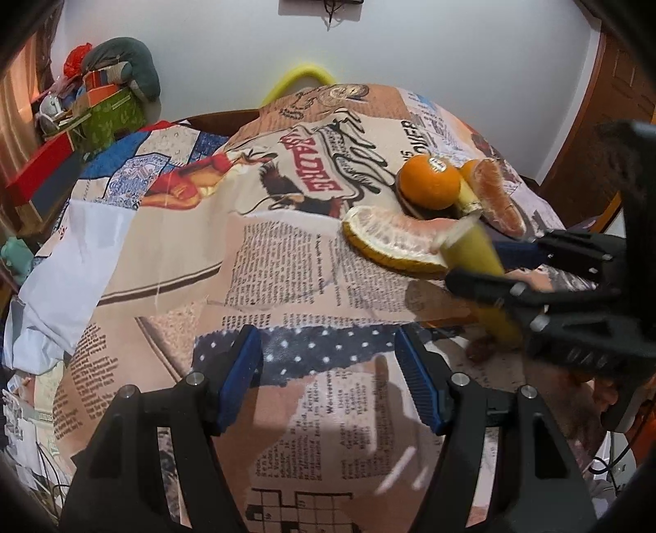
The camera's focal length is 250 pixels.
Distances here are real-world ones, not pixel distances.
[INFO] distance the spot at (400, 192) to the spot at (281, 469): 268 mm
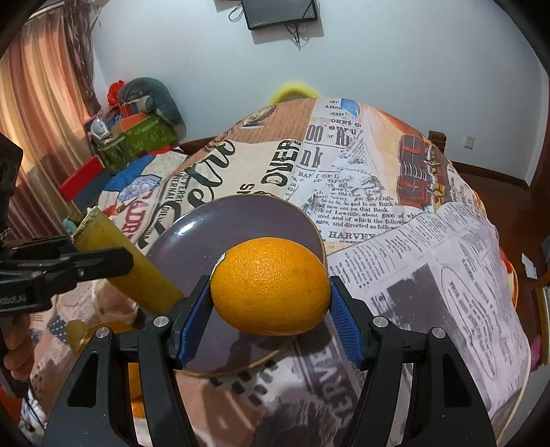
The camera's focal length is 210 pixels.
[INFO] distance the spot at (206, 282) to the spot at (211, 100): 1538 mm
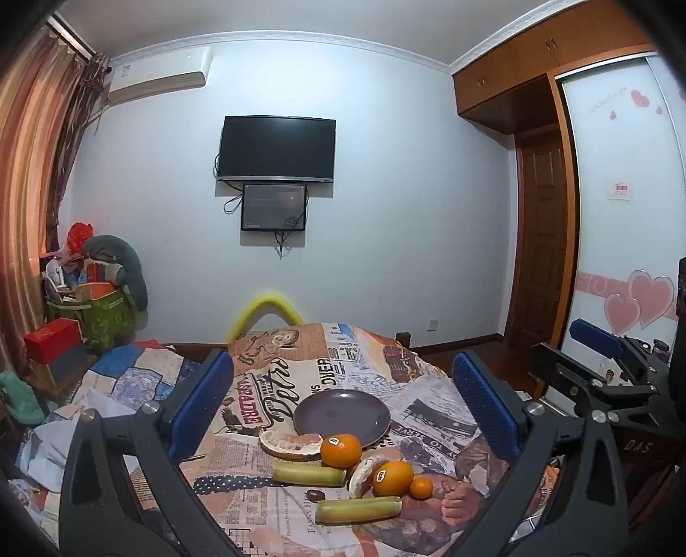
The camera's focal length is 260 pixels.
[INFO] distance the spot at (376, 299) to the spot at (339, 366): 1151 mm
